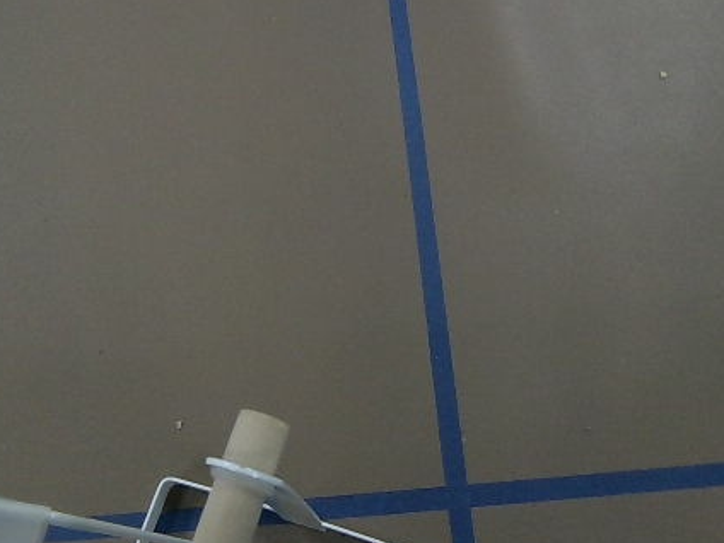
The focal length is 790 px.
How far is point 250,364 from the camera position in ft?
1.26

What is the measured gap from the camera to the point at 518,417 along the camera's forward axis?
14.55 inches

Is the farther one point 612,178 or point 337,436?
point 612,178

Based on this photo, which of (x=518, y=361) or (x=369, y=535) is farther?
(x=518, y=361)

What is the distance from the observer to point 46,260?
40.7 centimetres

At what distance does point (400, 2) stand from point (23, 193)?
9.32 inches

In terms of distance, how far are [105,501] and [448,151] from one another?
0.796ft

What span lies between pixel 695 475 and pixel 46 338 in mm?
313

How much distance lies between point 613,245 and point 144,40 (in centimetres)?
28.6

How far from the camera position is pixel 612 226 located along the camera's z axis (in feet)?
1.32

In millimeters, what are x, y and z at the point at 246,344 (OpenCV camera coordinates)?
(-56, 35, 387)

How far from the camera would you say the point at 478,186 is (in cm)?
41.4

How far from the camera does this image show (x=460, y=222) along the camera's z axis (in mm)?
407

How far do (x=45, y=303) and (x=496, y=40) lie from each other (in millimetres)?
282

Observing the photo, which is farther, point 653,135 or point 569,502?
point 653,135

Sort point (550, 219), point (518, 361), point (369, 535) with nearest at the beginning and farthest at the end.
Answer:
1. point (369, 535)
2. point (518, 361)
3. point (550, 219)

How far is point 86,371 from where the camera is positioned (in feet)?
1.26

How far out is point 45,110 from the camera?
0.44m

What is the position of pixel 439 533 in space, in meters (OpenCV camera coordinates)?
(0.034, 0.116, 0.352)

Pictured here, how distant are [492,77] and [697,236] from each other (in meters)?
0.14

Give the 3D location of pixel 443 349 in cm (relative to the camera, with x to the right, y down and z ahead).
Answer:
(3.9, 3.8, 38.3)

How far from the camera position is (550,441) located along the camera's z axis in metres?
0.36

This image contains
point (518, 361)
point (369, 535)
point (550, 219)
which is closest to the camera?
point (369, 535)
